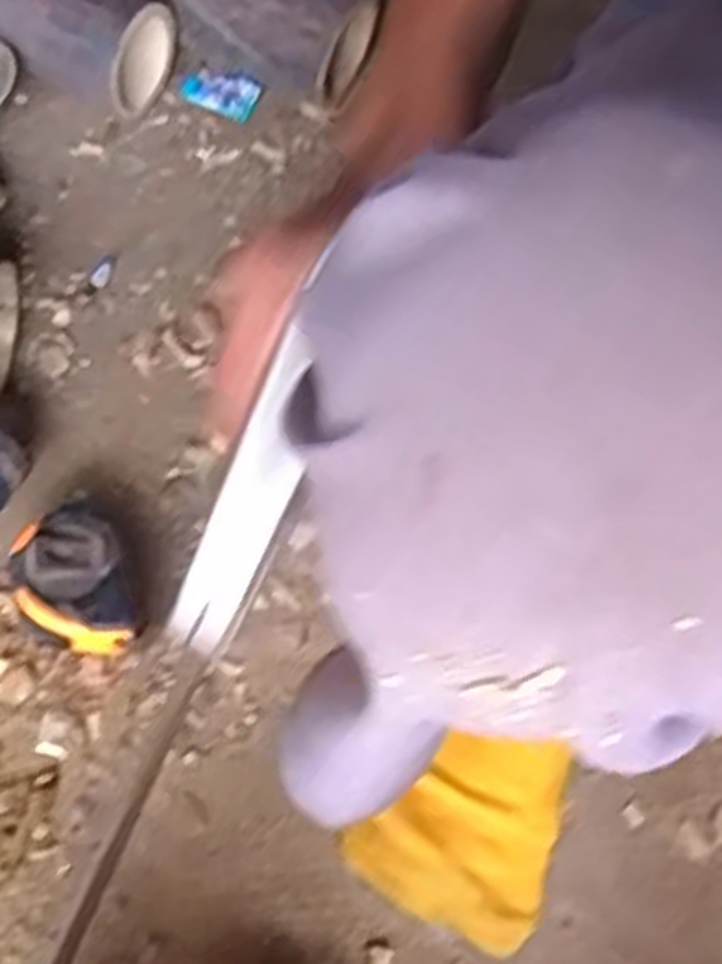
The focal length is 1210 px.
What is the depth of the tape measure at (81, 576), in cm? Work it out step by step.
Edges: (80, 496), (80, 653)
True span ≈ 7.7 cm
Span in the image = 653 - 496 = 157 px
Distance from the camera = focal length * true span / span in the image = 1210 * 7.7 / 157 = 59.3 cm
